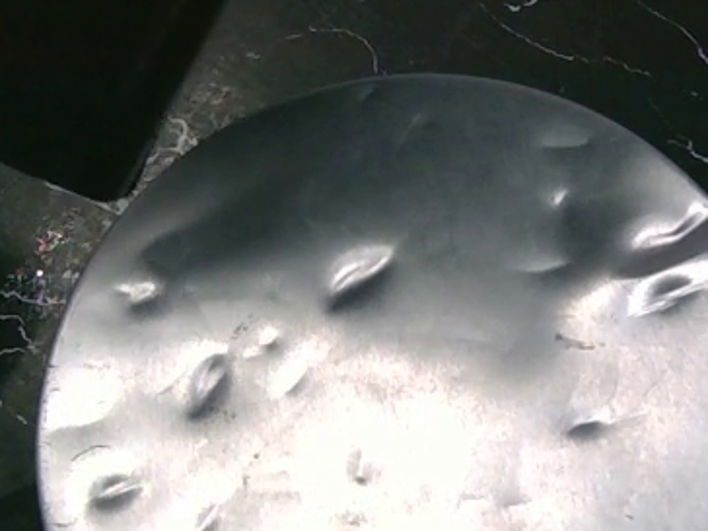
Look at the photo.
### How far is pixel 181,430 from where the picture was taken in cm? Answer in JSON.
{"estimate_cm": 8.6}

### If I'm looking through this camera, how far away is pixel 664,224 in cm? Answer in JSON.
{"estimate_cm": 9.0}

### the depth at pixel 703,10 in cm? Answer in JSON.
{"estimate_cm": 18.2}

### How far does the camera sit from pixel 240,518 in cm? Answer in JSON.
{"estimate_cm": 8.2}

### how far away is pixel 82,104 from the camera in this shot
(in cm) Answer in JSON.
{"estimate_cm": 7.5}

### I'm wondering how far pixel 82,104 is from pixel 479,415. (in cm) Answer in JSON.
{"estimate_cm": 4.6}

